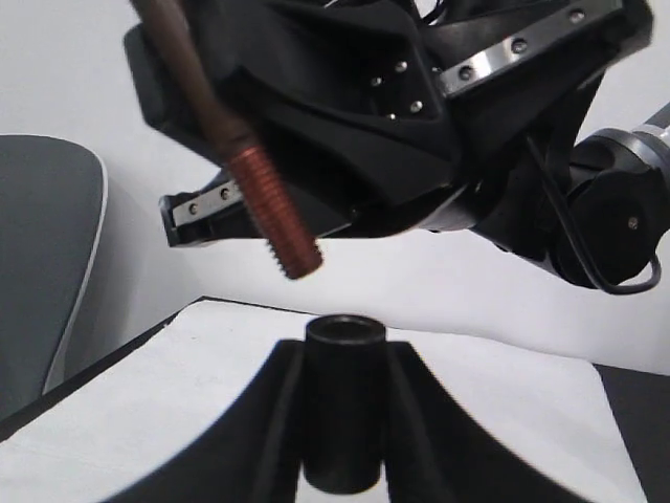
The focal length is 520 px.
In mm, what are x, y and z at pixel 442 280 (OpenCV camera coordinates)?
(153, 74, 744)

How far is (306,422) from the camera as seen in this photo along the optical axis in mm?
107

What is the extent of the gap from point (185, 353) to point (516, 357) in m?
0.440

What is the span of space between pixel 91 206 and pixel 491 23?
728 millimetres

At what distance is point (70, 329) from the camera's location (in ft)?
2.538

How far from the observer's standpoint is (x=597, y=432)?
54.9 centimetres

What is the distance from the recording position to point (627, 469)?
0.493 meters

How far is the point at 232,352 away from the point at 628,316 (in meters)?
0.519

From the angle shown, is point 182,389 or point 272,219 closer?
point 272,219

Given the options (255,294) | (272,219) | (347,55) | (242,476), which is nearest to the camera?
(242,476)

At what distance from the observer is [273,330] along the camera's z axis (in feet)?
2.463

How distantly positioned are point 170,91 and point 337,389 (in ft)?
0.214

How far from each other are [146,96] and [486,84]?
9.2 cm

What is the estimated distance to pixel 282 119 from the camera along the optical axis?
10.5 centimetres

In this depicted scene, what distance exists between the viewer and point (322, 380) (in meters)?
0.102

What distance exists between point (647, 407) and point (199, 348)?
549 millimetres

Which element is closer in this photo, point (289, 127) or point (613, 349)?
point (289, 127)

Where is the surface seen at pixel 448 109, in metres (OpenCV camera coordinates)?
(0.031, -0.033, 0.143)

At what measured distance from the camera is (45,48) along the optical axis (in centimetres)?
79.2

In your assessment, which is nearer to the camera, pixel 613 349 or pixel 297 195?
pixel 297 195

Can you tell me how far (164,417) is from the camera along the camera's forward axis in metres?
0.544

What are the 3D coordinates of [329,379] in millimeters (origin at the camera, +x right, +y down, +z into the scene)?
(-1, 30, 102)

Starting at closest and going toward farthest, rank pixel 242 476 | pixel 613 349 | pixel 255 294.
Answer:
1. pixel 242 476
2. pixel 613 349
3. pixel 255 294
